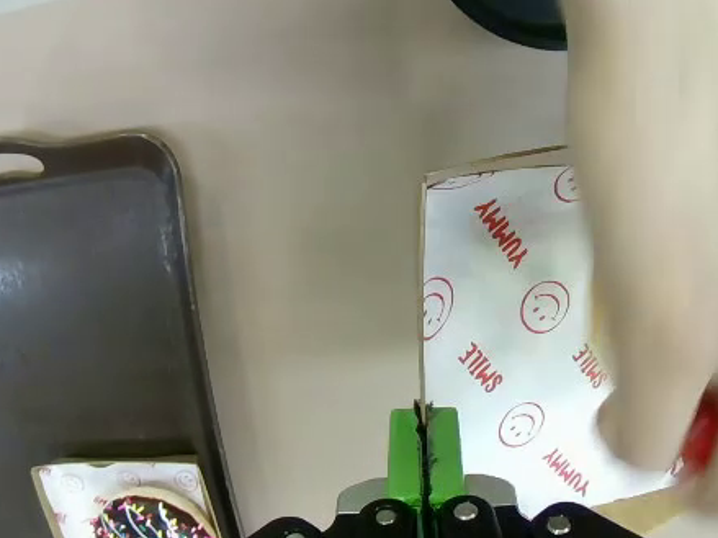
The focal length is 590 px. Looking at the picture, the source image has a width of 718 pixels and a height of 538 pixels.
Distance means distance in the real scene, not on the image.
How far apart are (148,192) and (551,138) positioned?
264 millimetres

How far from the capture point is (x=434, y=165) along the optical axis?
1.207 ft

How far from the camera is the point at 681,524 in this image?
428 mm

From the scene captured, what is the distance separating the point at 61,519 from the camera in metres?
0.372

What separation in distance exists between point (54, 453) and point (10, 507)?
0.083 m

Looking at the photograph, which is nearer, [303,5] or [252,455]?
[303,5]

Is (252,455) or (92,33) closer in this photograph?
(92,33)

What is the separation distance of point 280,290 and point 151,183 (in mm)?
109

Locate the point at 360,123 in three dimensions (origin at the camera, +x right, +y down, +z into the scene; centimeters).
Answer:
(0.0, -9.1, 36.2)

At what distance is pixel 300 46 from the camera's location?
35.3cm

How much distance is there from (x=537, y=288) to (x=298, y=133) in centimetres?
23.9

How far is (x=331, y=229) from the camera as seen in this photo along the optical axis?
0.373 meters

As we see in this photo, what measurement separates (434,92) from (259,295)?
0.560ft

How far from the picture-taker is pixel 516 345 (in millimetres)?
161

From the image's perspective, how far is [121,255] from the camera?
0.370 metres

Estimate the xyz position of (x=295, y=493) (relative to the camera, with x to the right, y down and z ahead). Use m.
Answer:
(-0.048, 0.161, 0.407)

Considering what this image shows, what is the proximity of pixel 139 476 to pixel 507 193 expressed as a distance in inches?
13.25

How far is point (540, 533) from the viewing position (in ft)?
0.325

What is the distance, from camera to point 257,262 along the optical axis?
0.376 meters

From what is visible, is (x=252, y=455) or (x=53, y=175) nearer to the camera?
(x=53, y=175)

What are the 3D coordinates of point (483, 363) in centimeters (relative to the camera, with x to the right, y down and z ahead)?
(3.4, 2.6, 16.0)
